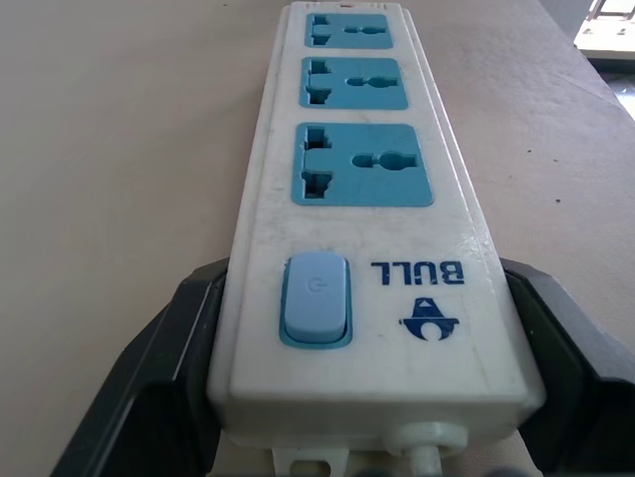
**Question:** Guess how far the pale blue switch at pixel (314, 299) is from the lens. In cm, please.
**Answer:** 7.2

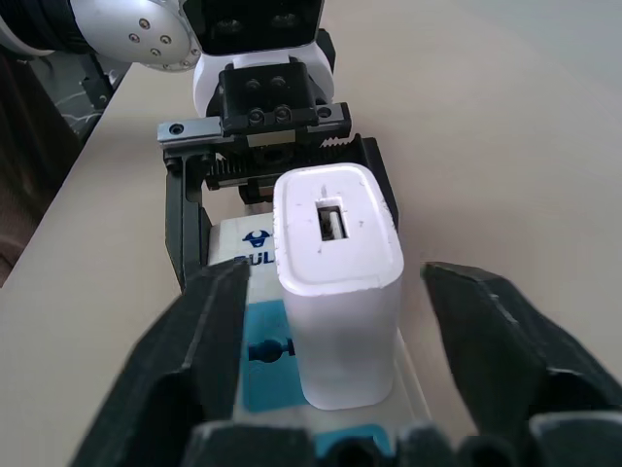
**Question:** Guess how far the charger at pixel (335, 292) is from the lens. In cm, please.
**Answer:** 7.8

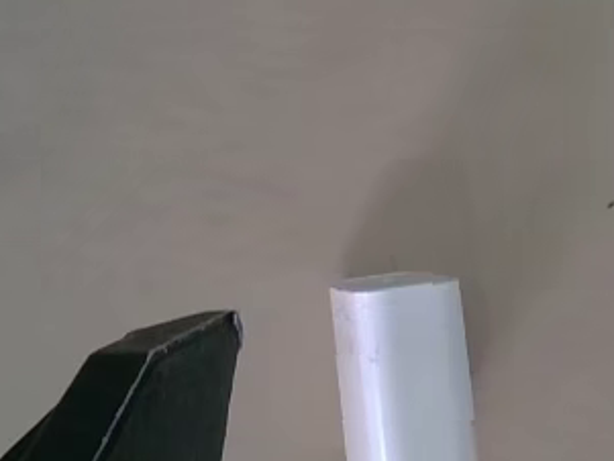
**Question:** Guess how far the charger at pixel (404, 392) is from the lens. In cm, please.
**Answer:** 16.0

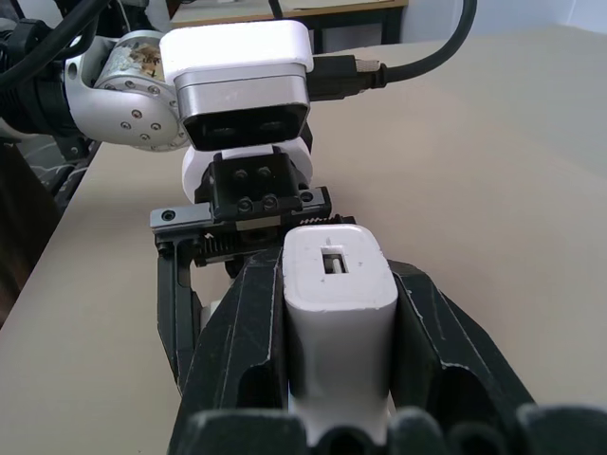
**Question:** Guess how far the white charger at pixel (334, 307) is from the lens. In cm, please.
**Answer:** 6.7

